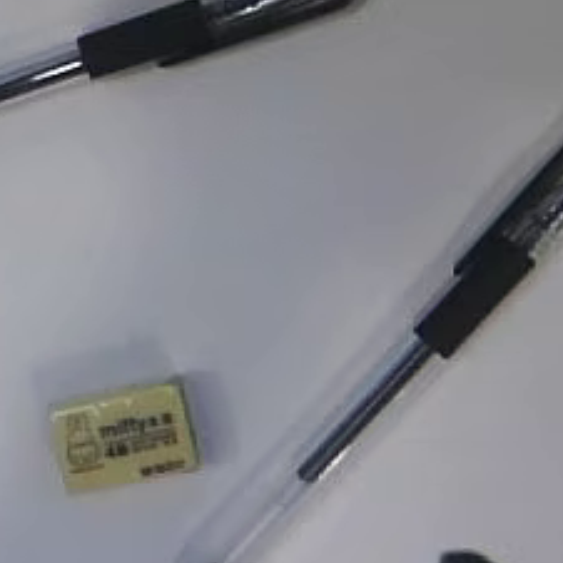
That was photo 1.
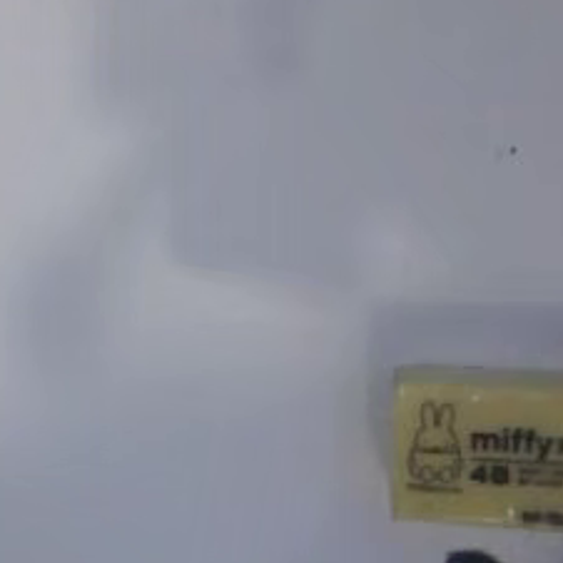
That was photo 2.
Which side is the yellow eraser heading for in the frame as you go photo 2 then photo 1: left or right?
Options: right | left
left
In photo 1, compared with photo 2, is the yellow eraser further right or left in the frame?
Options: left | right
left
